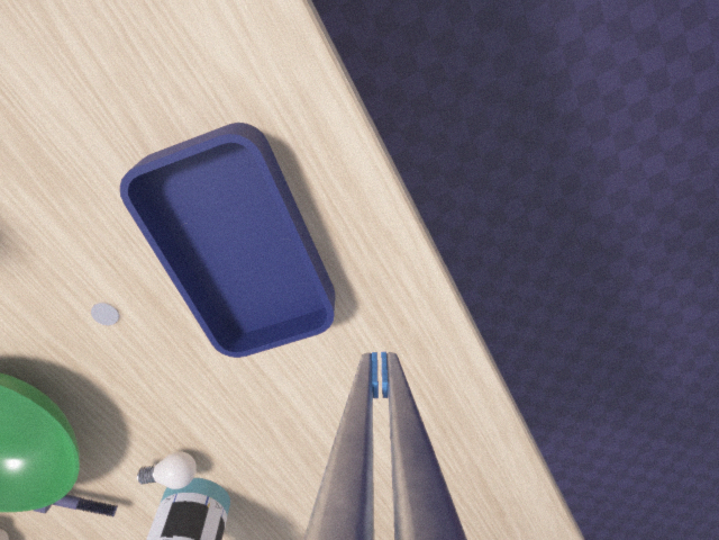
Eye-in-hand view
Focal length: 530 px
depth from camera for the bolt @ (x=82, y=505)
(in mm) Tell me briefly. -> Depth: 436 millimeters.
What's the distance from my viewpoint to the coin @ (x=105, y=313), in mm? Tell me briefly. -> Approximately 358 millimeters.
What's the distance between the coin @ (x=105, y=313) and point (x=464, y=54), in mm? Answer in a sentence. -> I'd say 752 millimeters.
How far is point (x=645, y=476) from me, looking through this camera, in mm? Tell me briefly. -> 1422 millimeters, roughly.
Range to the bulb @ (x=170, y=471), in mm? Tell me briefly. -> Roughly 404 millimeters.
Could you estimate how far the tray @ (x=231, y=240) is from the camera, in mm? Tell me briefly. -> 330 millimeters from the camera.
Is point (x=683, y=516) more than 700 millimeters from where the picture was taken? -> Yes.
